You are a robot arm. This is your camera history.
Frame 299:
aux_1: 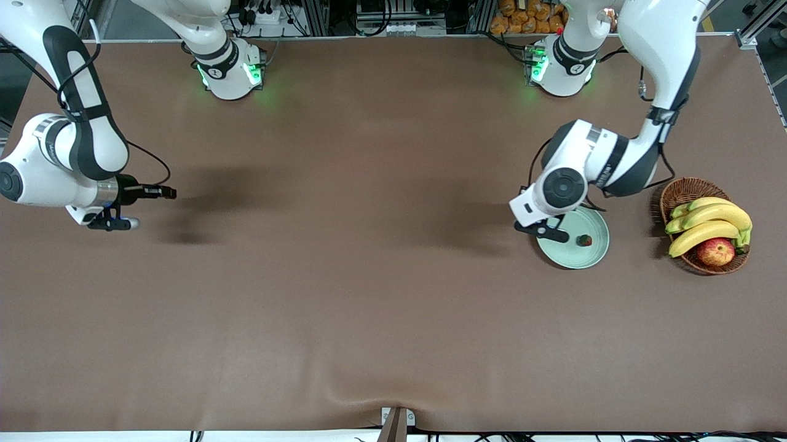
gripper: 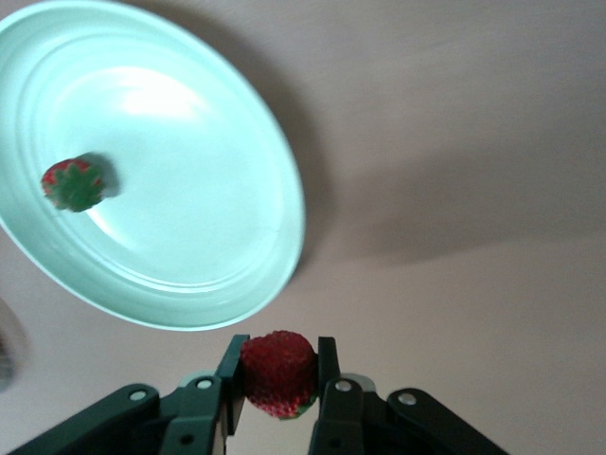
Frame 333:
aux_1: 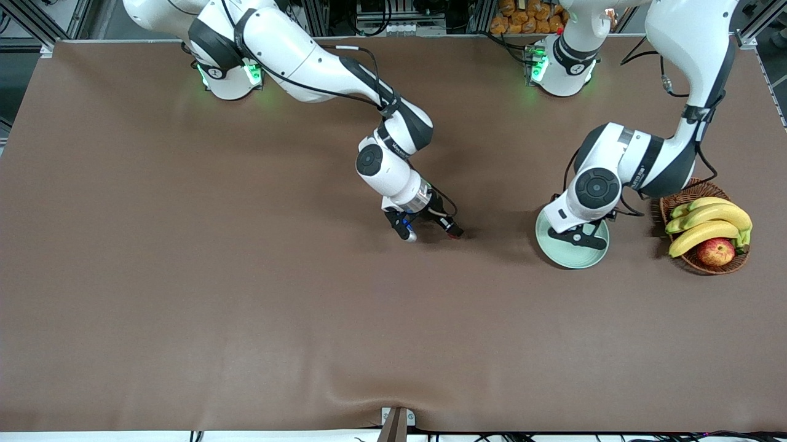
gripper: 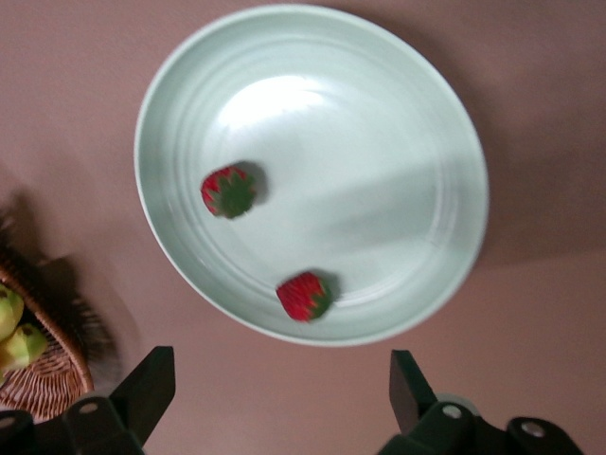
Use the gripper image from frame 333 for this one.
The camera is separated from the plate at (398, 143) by nineteen centimetres.
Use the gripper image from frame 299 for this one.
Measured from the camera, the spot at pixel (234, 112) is nineteen centimetres away.
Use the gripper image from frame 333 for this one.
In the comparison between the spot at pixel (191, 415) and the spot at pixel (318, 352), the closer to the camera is the spot at pixel (318, 352).
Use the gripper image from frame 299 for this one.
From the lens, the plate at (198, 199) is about twenty-two centimetres away.
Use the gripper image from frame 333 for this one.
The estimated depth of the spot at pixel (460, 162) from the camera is eighteen centimetres.
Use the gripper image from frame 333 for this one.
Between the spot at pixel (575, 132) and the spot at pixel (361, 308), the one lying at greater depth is the spot at pixel (361, 308).
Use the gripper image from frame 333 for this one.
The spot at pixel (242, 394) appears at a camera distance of thirty-four centimetres.
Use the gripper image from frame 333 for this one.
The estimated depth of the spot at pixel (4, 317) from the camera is twenty-eight centimetres.
